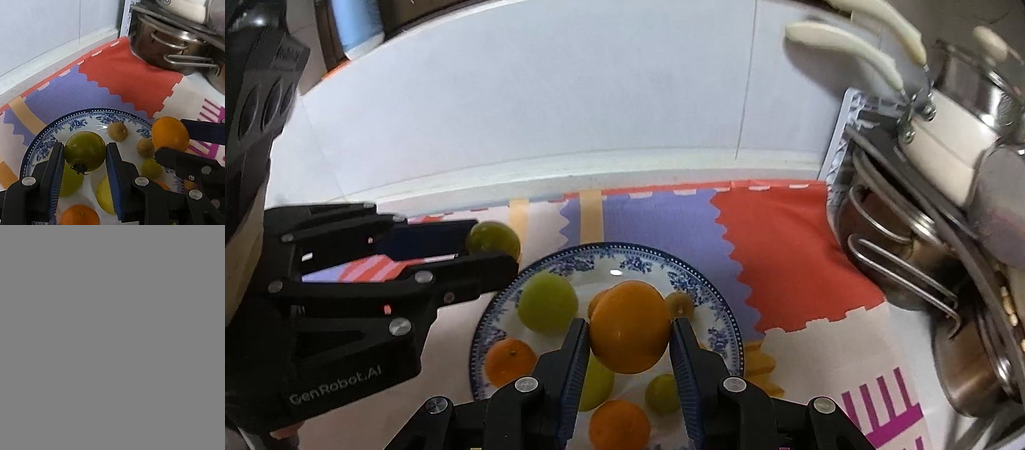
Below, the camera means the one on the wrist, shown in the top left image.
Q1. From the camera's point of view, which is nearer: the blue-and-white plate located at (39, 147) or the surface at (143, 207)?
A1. surface at (143, 207)

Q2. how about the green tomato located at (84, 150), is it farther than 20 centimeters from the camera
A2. Nope

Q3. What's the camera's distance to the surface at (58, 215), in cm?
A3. 18.2

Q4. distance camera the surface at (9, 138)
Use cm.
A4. 24.1

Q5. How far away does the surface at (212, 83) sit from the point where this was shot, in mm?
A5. 406

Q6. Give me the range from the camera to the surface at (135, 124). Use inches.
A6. 11.2

